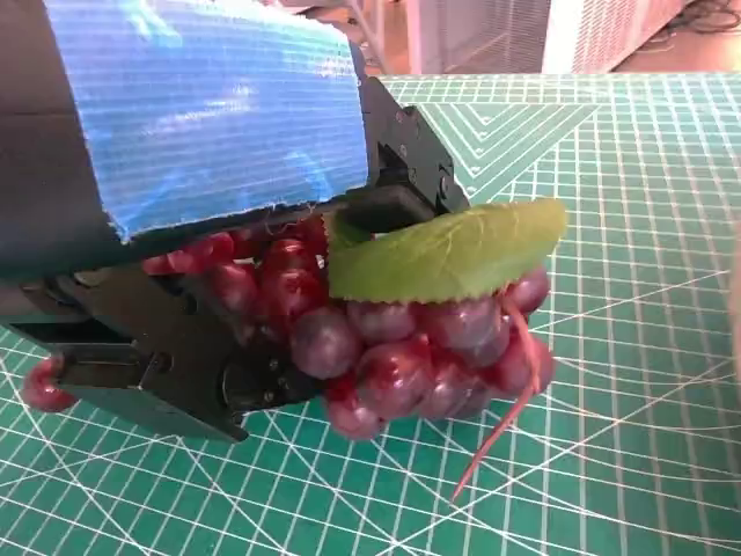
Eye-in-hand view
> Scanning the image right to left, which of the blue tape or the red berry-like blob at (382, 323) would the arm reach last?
The blue tape
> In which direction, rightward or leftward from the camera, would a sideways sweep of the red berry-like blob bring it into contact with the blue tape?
Leftward
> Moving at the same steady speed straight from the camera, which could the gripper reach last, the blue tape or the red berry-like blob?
The red berry-like blob
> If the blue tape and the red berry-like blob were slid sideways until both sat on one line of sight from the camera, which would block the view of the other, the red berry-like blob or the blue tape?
The blue tape
